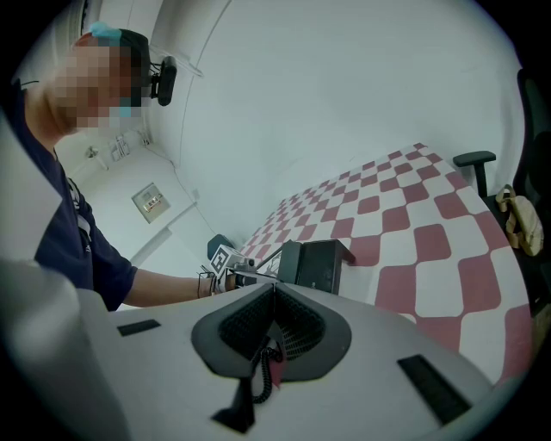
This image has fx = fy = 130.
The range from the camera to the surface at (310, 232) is 44.5 cm.
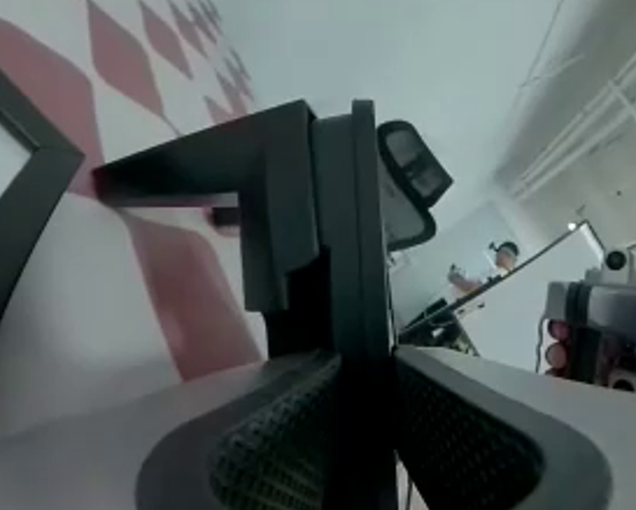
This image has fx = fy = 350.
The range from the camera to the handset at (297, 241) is 11.4 cm.
